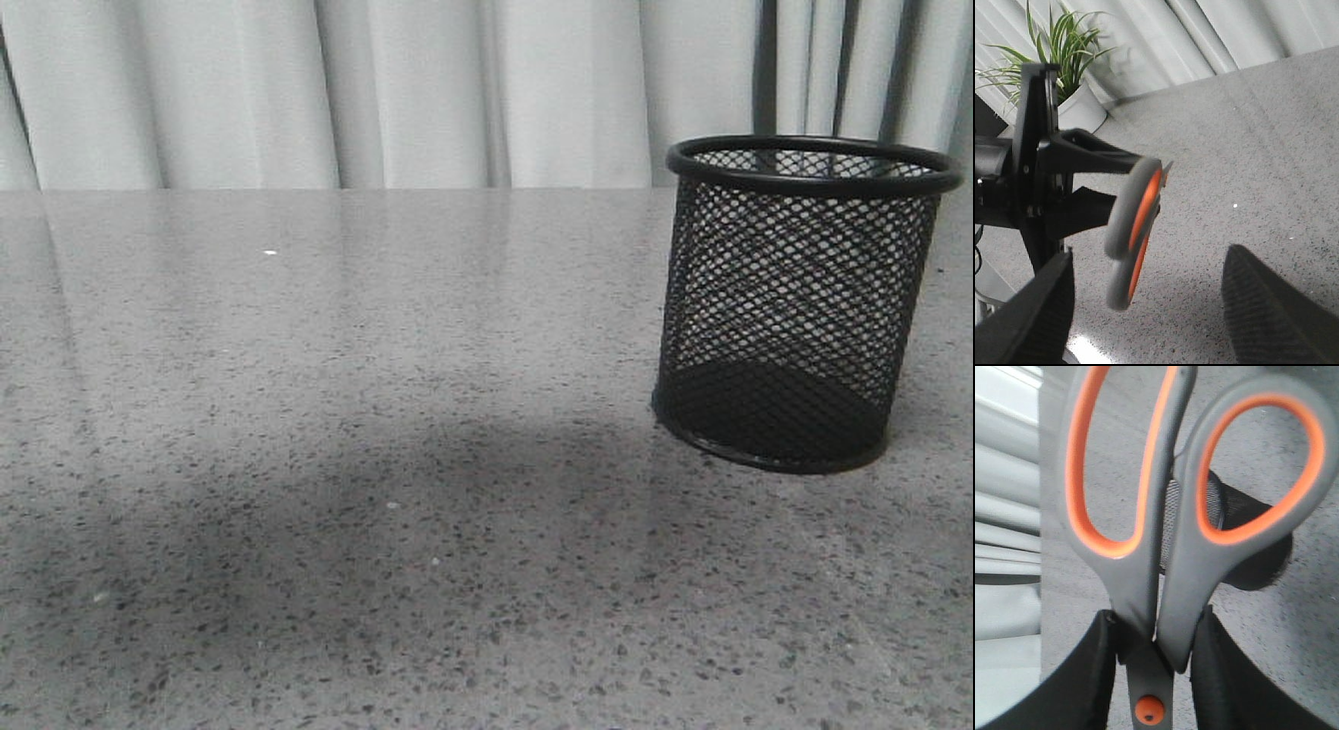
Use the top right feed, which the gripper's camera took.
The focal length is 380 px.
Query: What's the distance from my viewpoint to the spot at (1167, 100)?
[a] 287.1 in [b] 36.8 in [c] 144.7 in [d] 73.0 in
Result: [b]
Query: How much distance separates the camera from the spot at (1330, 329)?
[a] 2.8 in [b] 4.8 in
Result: [a]
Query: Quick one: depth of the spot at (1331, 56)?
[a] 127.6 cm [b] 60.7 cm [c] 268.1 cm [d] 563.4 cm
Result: [b]
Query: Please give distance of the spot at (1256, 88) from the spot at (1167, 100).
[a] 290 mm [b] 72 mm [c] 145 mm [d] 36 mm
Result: [a]
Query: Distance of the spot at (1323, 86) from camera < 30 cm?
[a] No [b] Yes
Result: [a]
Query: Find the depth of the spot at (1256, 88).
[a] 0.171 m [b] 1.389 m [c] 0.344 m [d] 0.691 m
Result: [d]
